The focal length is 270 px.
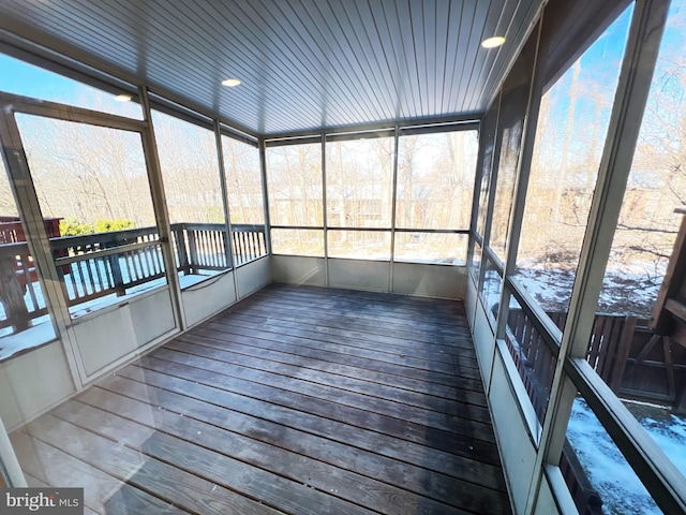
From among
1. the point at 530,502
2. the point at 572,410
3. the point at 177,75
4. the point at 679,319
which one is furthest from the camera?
the point at 177,75

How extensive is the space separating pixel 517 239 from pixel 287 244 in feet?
12.1

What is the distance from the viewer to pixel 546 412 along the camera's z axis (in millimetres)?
1111

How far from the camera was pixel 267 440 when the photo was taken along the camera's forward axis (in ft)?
5.73

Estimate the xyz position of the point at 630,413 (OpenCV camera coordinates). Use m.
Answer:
(0.77, 0.42, 0.72)

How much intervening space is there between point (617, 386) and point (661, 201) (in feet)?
1.80

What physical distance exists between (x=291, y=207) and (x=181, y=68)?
251 centimetres

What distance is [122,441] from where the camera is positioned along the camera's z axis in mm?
1734

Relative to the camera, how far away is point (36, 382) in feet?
6.15

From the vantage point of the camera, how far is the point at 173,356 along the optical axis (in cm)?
265

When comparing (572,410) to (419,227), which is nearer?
(572,410)

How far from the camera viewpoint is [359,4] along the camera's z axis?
1463 millimetres

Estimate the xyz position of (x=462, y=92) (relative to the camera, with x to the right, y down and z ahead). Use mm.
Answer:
(1227, -1689, 2760)

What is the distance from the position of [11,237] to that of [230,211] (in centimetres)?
225

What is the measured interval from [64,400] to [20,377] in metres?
0.41

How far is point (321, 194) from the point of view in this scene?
4.36m

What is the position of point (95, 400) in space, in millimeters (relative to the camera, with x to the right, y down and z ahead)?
(-1912, 1107, 2080)

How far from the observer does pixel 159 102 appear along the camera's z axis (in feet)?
8.77

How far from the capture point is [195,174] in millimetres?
3195

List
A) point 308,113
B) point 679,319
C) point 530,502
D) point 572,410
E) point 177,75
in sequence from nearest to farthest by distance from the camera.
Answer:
point 679,319, point 572,410, point 530,502, point 177,75, point 308,113

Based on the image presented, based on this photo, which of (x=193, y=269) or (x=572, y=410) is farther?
(x=193, y=269)

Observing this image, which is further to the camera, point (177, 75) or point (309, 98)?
point (309, 98)

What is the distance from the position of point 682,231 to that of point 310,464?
1872 mm
